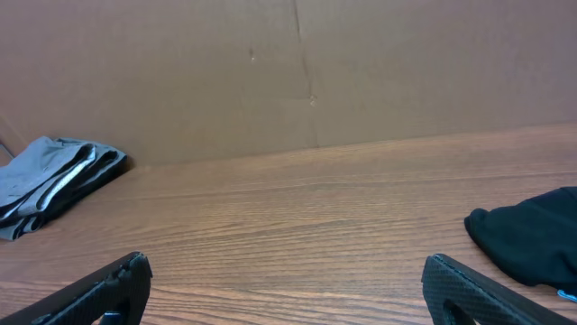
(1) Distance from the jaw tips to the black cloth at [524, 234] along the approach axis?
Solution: approximately 169 millimetres
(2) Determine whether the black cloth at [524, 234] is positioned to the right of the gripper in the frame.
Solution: yes
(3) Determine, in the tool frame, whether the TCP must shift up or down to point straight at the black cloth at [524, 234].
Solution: down
